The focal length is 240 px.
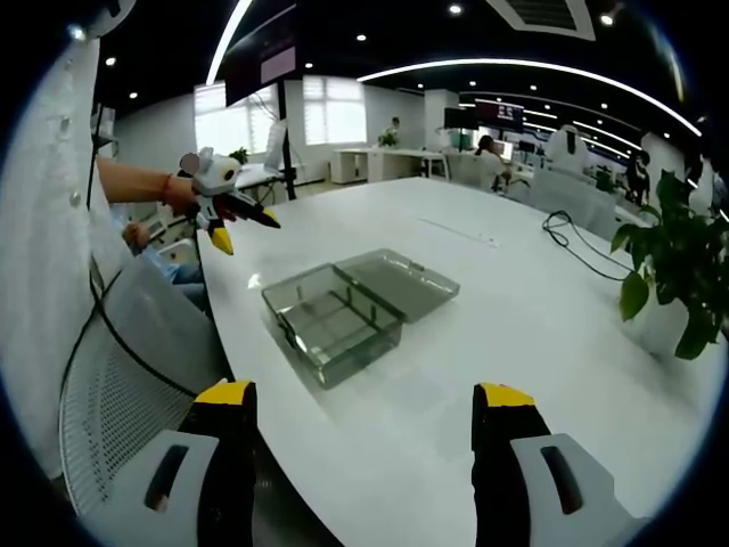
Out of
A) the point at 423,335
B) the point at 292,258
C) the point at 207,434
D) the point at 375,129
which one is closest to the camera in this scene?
the point at 207,434

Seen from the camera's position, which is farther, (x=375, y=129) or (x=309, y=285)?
(x=375, y=129)

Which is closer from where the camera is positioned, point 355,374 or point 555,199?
point 355,374

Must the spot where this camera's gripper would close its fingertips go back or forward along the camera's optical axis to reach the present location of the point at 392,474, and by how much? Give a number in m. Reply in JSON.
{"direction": "forward", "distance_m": 0.027}

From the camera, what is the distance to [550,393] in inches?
7.56

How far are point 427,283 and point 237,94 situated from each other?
1221 millimetres

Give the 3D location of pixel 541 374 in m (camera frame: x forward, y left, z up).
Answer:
(0.217, -0.214, -0.116)

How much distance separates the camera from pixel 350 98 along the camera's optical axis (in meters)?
4.567

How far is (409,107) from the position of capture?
5456mm

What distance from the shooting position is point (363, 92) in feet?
15.225

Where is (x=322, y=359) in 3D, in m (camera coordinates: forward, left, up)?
(0.264, 0.048, -0.093)

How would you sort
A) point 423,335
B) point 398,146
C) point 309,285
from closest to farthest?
point 423,335
point 309,285
point 398,146

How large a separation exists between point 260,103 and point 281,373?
16.875ft

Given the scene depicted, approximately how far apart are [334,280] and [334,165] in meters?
4.899

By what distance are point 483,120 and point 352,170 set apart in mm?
3109

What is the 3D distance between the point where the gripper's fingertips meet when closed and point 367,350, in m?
0.109

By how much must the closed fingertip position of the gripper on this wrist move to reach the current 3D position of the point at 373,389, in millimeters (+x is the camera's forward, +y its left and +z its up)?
(106, -4, -53)

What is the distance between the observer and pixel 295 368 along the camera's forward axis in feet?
0.831

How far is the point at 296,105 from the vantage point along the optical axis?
402.0 cm

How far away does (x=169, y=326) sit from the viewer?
0.202m

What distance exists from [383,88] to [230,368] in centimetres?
682.1

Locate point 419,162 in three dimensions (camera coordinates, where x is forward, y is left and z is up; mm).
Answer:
(4084, -1027, 2185)

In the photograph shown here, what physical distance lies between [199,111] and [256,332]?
5.286m

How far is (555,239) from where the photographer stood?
539 millimetres

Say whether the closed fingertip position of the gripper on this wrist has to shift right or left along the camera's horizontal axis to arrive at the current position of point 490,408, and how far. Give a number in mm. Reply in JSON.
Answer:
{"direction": "right", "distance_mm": 53}

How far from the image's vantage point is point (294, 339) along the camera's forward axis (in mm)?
238

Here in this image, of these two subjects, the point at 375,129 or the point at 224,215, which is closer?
the point at 224,215
